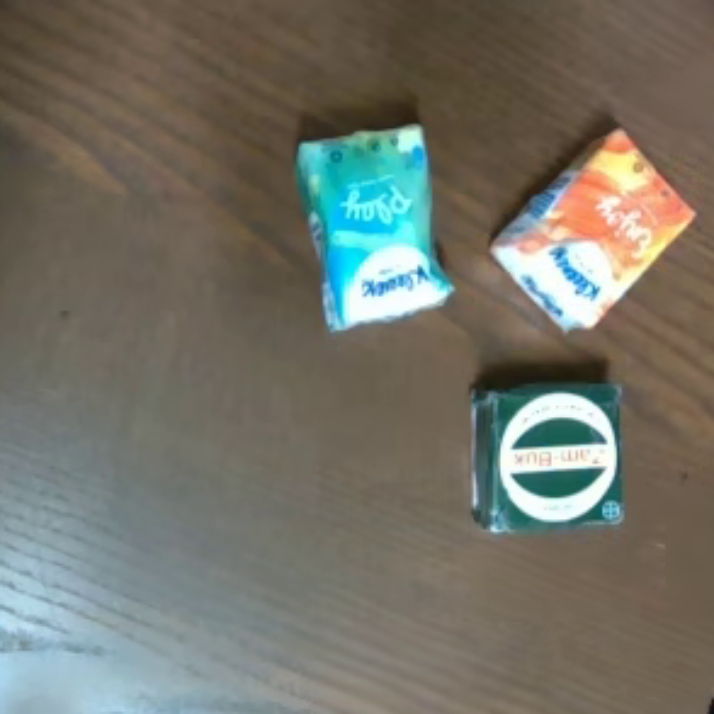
[request] Quick check: the dark-green box at pixel (545, 426) wider than 9.5 centimeters? Write 1 for yes and 0 for no.
[reply] 0
[request] Please report the distance between the lens and the dark-green box at pixel (545, 426). (Unit: centimeters) Round it.
[reply] About 34 centimeters
